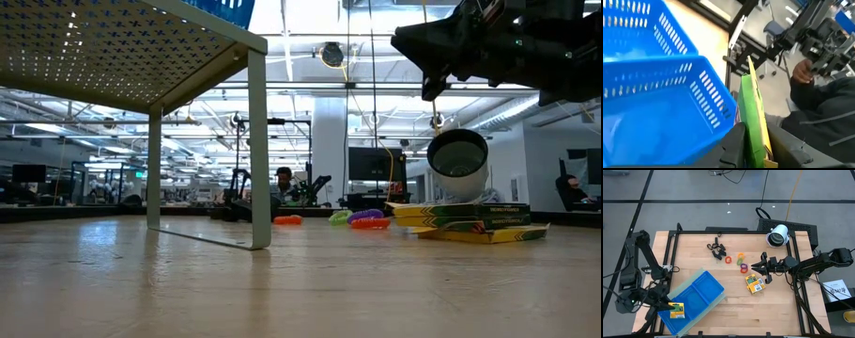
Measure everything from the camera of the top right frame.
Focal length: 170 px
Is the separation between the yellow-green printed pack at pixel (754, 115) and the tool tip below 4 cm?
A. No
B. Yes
B.
